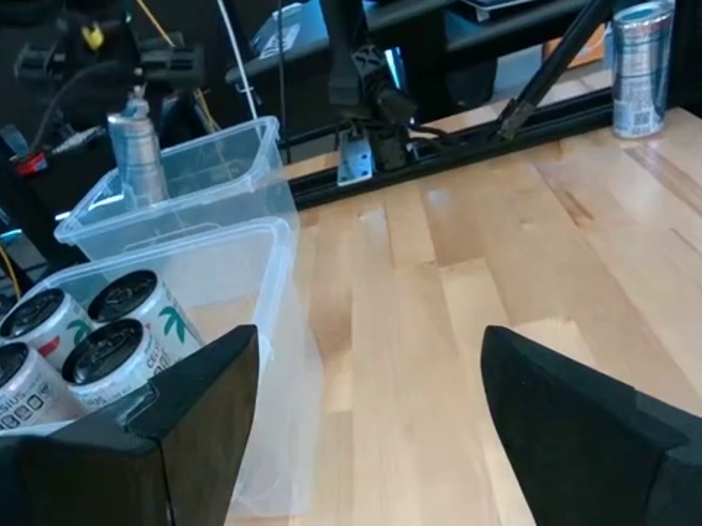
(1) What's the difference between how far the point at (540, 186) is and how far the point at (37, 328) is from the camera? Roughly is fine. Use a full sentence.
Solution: The depth gap between the point at (37, 328) and the farther point at (540, 186) is 0.25 m.
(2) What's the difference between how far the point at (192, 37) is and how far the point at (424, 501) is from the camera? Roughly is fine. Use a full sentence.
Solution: The depth gap between the point at (424, 501) and the farther point at (192, 37) is 2.35 m.
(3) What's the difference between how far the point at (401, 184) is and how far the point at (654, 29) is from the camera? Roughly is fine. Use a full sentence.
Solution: The depth gap between the point at (654, 29) and the farther point at (401, 184) is 0.14 m.
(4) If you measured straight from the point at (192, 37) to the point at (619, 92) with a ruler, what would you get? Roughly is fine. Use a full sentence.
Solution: Measured point to point, the point at (192, 37) and the point at (619, 92) are 2.67 m apart.
